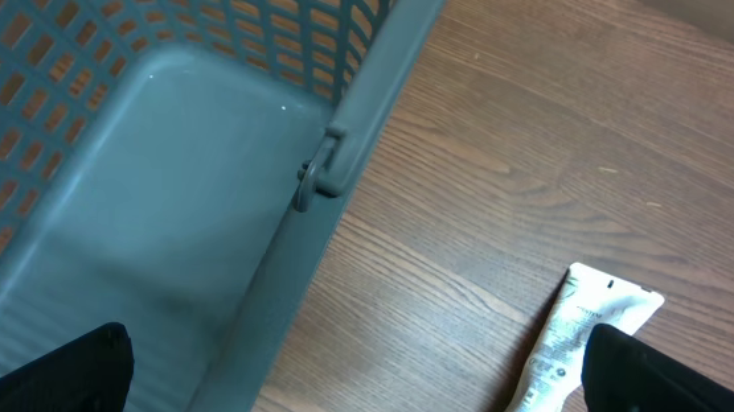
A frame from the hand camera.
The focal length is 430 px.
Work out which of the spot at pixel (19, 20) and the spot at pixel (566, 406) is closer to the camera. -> The spot at pixel (19, 20) is closer.
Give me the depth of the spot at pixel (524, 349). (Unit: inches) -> The camera is 15.5 inches from the spot at pixel (524, 349).
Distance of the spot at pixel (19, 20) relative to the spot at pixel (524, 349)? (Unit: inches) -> Roughly 18.8 inches.
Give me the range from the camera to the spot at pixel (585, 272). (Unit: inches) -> Estimated at 15.7 inches.
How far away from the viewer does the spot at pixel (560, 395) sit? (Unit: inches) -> Estimated at 14.0 inches.
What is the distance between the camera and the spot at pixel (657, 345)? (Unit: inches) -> Roughly 15.7 inches from the viewpoint.
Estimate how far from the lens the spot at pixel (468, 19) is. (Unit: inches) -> It's roughly 18.8 inches from the lens.
